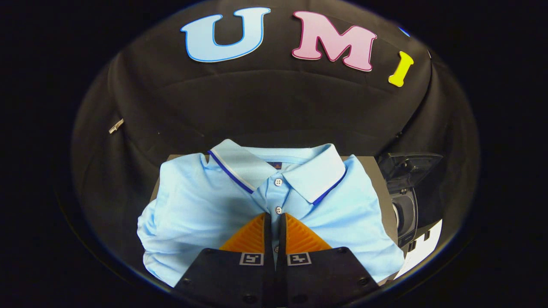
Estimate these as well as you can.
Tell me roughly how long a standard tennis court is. About 24 metres
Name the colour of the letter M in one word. Pink
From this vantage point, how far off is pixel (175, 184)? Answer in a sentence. Pixel (175, 184) sits about 0.163 m away.
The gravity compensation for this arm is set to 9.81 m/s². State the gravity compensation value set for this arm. The gravity compensation is set to 9.81 m/s².
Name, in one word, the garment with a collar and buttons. Shirt
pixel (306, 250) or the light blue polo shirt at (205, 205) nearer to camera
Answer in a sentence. I'd say pixel (306, 250).
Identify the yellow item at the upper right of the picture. It is a yellow cutout of the letter I.
